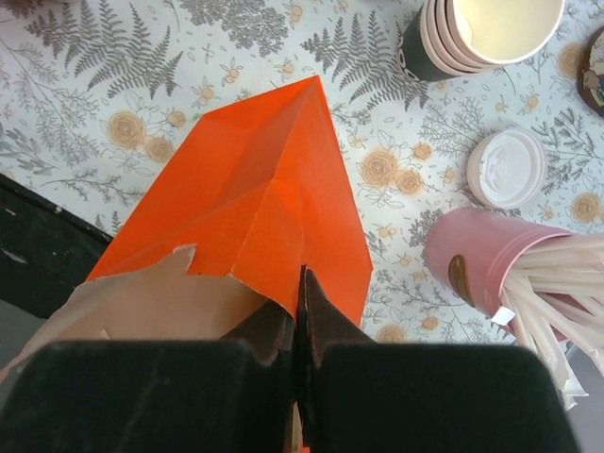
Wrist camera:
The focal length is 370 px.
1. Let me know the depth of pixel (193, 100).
40.7 centimetres.
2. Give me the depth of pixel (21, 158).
40.1 centimetres.
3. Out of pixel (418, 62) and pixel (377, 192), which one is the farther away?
Pixel (377, 192).
